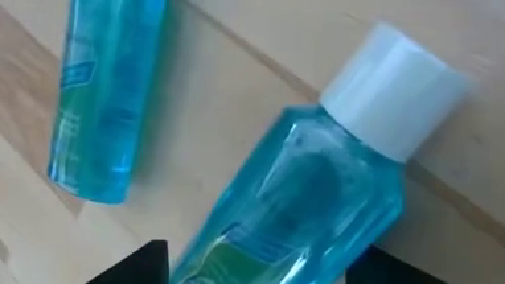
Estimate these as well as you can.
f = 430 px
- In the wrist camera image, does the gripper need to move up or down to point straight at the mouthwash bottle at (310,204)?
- Up.
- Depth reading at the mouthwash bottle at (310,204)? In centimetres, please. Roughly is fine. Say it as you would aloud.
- Nine centimetres.
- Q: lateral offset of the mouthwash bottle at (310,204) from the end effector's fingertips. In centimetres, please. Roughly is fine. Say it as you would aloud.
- Right: one centimetre.
